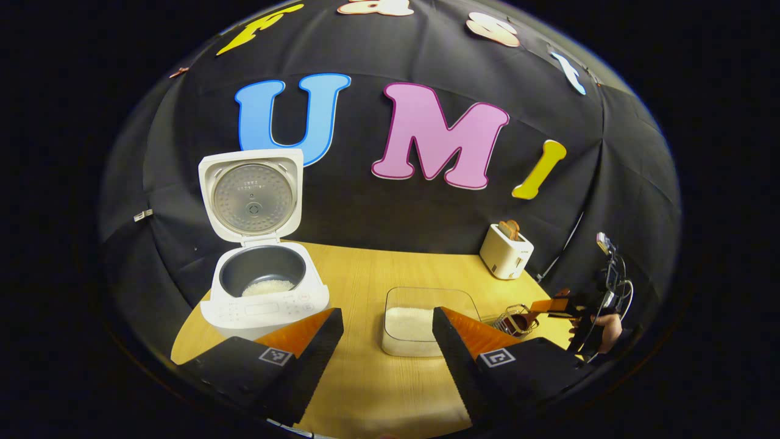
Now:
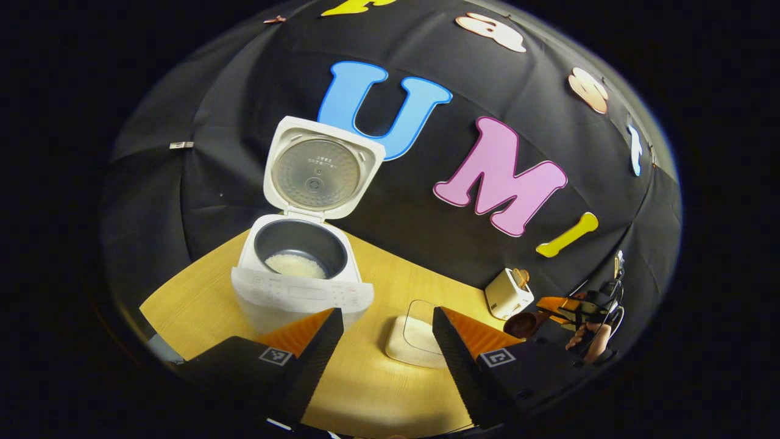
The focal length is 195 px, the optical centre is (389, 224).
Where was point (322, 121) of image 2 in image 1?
[242, 148]
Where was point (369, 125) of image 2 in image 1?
[286, 135]
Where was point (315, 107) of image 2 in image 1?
[235, 137]
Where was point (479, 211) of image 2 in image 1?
[429, 176]
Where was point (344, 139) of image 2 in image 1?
[259, 158]
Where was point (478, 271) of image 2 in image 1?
[463, 237]
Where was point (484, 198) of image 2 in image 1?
[428, 161]
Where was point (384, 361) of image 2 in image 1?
[385, 360]
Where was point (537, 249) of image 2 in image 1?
[513, 193]
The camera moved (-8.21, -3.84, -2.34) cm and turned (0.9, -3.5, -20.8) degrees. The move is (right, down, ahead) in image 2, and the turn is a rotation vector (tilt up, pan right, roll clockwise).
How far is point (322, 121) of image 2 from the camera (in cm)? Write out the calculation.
In image 1: (242, 148)
Lens distortion: too large to triangulate
Estimated depth ≈ 44.8 cm
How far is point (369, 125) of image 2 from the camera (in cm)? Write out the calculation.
In image 1: (286, 135)
Lens distortion: too large to triangulate
Estimated depth ≈ 44.8 cm
